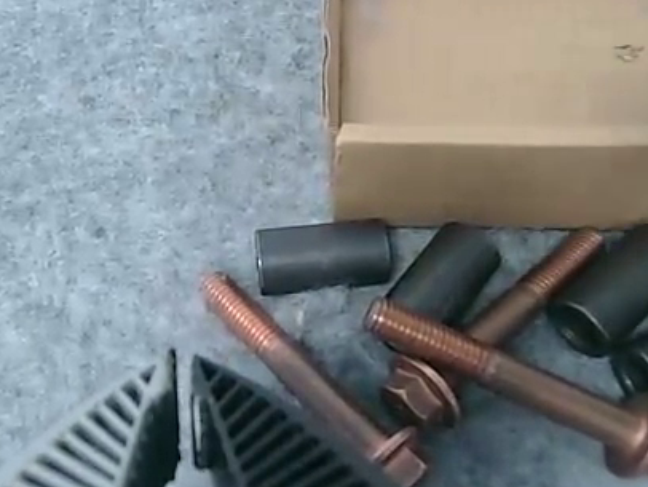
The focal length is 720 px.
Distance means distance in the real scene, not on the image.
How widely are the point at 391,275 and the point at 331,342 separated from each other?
24mm

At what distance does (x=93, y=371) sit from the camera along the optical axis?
177 mm

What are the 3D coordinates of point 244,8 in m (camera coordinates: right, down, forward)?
(-0.026, -0.076, 0.234)

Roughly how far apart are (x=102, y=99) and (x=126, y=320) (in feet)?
0.25

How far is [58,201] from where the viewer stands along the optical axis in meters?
0.20

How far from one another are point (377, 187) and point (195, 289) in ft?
0.18

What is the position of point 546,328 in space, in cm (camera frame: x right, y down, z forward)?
(5.4, 2.1, 18.2)

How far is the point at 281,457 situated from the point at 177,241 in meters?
0.11

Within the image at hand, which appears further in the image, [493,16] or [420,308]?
[493,16]

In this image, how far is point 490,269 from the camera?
0.18 meters

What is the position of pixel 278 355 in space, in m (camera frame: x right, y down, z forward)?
(-0.011, 0.027, 0.170)

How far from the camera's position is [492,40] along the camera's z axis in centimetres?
22.5

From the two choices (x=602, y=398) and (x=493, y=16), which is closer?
(x=602, y=398)

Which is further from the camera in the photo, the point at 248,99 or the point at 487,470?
the point at 248,99

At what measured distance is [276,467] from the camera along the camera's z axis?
3.82 inches

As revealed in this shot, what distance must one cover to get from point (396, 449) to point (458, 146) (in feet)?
0.22

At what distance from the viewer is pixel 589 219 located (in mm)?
191

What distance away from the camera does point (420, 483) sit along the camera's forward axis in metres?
0.16

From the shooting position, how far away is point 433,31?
227 mm

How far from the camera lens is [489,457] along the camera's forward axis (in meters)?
0.17

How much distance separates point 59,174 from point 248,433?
13.1 cm
